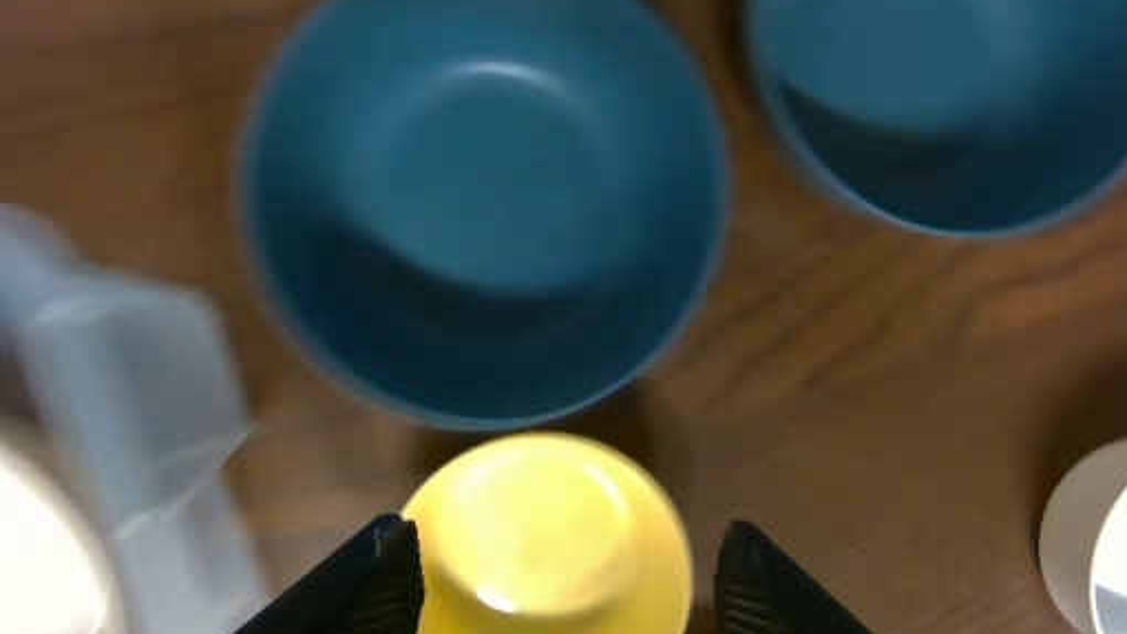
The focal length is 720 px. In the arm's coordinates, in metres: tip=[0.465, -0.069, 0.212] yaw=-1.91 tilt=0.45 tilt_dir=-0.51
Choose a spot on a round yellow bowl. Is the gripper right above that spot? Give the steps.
Round yellow bowl: pixel (553, 542)
Spot straight below the gripper: (523, 417)
Error right in the image ≈ 0.016 m
Error up in the image ≈ -0.064 m
Image right, in the arm's axes = (cos(yaw), sin(yaw)) = (cos(-1.91), sin(-1.91)) = (-0.333, -0.943)
Image up, in the arm's axes = (-sin(yaw), cos(yaw)) = (0.943, -0.333)
Move = error right * image right + error up * image up = 0.016 * (-0.333, -0.943) + (-0.064) * (0.943, -0.333) = (-0.066, 0.006) m
Target = tip + move = (0.465, -0.069) + (-0.066, 0.006) = (0.399, -0.063) m
Length of the move = sqrt((-0.066)^2 + 0.006^2) = 0.066 m
Lined up (within 0.02 m)? 0.066 >= 0.02, so no
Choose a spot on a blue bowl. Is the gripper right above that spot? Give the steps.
Blue bowl: pixel (485, 160)
Spot straight below the gripper: (523, 417)
Error right in the image ≈ -0.016 m
Error up in the image ≈ 0.106 m
Image right, in the arm's axes = (cos(yaw), sin(yaw)) = (cos(-1.91), sin(-1.91)) = (-0.333, -0.943)
Image up, in the arm's axes = (-sin(yaw), cos(yaw)) = (0.943, -0.333)
Move = error right * image right + error up * image up = -0.016 * (-0.333, -0.943) + 0.106 * (0.943, -0.333) = (0.105, -0.020) m
Target = tip + move = (0.465, -0.069) + (0.105, -0.020) = (0.570, -0.089) m
Length of the move = sqrt(0.105^2 + (-0.020)^2) = 0.107 m
Lined up (within 0.02 m)? 0.107 >= 0.02, so no
